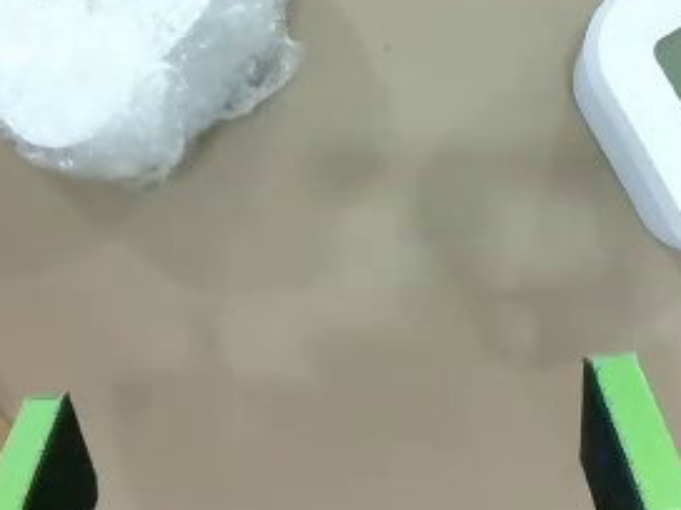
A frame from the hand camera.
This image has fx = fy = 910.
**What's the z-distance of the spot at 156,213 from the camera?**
Its depth is about 25.8cm.

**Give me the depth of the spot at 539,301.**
24.4cm, roughly.

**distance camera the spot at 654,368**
24.0cm, roughly.

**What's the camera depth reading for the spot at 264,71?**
Around 24.0cm.

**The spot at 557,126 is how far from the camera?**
Looks like 24.2cm.

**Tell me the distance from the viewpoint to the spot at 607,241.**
It's 24.1cm away.

